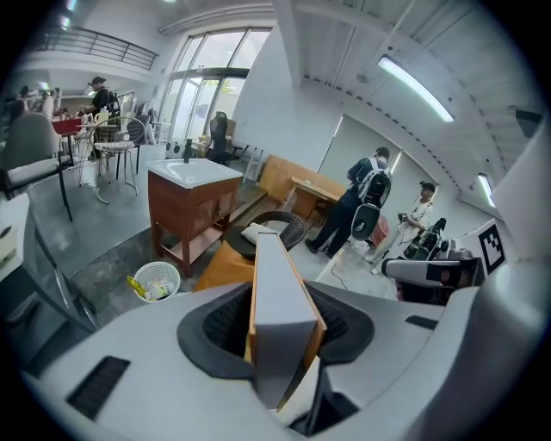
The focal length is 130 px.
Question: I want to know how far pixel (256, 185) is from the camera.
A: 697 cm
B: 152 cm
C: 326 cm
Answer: C: 326 cm

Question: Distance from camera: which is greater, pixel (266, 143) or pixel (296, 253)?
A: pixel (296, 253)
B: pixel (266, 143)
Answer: B: pixel (266, 143)

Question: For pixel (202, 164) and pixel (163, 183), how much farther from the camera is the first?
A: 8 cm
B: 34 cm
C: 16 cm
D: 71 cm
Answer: B: 34 cm

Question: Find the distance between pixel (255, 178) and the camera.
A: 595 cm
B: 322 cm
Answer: B: 322 cm

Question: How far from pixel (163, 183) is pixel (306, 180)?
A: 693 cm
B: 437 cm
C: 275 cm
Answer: C: 275 cm

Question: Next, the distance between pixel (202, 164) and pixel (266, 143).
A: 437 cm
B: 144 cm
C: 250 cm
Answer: C: 250 cm

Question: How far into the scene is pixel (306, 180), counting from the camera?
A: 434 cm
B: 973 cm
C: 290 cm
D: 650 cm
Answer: C: 290 cm

